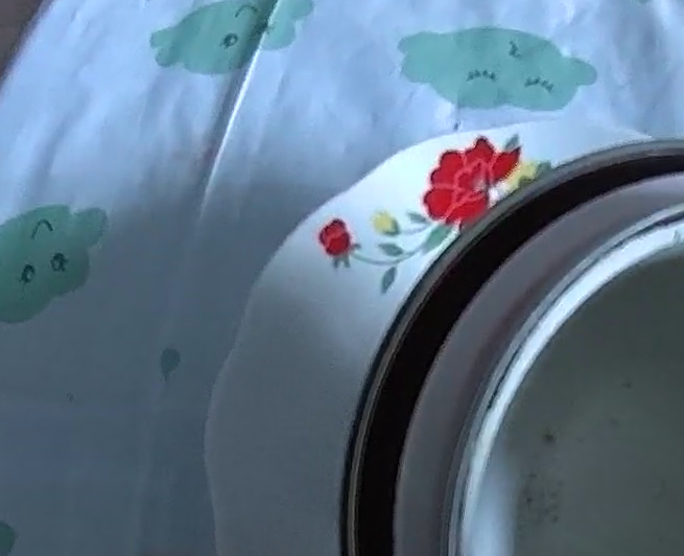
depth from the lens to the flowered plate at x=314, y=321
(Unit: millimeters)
156 mm
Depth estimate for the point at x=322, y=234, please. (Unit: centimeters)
16.0 cm
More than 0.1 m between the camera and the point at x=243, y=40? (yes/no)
yes
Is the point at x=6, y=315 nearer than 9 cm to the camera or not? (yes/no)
no
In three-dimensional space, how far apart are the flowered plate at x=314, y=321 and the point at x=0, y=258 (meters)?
0.147 m
